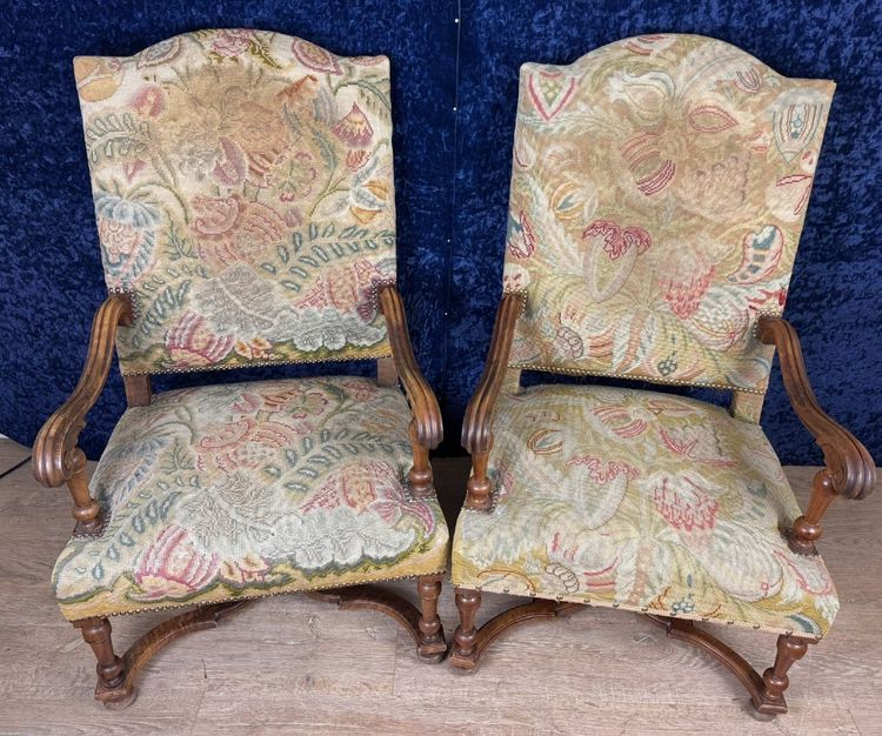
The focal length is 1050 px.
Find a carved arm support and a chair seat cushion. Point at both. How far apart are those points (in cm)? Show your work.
Carved arm support: pixel (74, 412), depth ≈ 166.4 cm
Chair seat cushion: pixel (251, 497), depth ≈ 171.1 cm
Gap across the image ≈ 30.5 cm
Depth gap = 171.1 - 166.4 = 4.7 cm
Total distance = √(gap across the image² + depth gap²) = √(30.5² + 4.7²) = 30.9 cm
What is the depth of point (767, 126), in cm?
175.3
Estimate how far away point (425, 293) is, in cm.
213.4
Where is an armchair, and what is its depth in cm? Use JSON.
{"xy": [231, 293], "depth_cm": 187.2}
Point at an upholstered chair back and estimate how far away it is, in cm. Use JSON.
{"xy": [660, 208], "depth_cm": 182.3}
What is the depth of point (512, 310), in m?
1.86
